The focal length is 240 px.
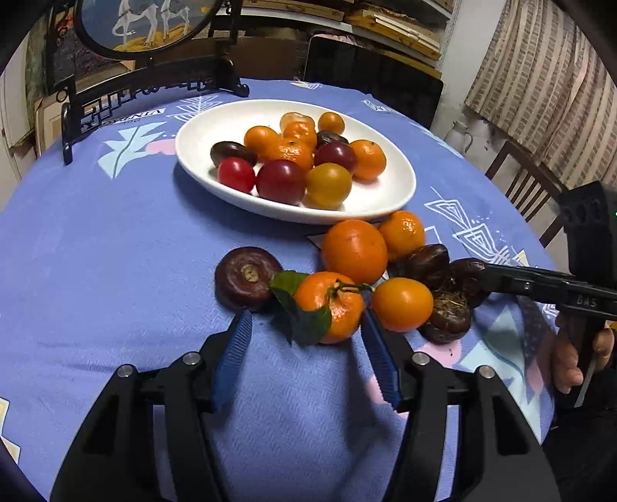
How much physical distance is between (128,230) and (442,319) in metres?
0.24

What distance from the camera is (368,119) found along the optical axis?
16.60 inches

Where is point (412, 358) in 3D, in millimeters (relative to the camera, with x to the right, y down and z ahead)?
(39, 37, 73)

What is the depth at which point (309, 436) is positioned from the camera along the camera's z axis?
3.75 inches

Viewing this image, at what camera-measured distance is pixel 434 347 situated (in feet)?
0.46

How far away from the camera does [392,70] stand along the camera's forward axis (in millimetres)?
1023

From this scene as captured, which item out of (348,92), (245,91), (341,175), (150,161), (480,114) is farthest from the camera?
(480,114)

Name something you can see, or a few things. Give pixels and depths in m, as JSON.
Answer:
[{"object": "mandarin", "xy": [332, 302], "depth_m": 0.114}]

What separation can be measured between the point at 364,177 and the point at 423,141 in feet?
0.98

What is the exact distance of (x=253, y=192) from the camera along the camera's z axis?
0.19 meters

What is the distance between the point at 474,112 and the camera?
1.05 meters

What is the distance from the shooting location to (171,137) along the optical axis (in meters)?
0.26

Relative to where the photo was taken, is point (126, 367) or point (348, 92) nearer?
point (126, 367)

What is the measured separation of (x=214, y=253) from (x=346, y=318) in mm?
99

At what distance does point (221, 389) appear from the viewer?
0.216 ft

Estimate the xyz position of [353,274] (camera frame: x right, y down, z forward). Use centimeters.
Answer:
(2.8, 1.2, 13.6)

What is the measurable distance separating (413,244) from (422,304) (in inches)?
2.04

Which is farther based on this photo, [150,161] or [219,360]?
[150,161]
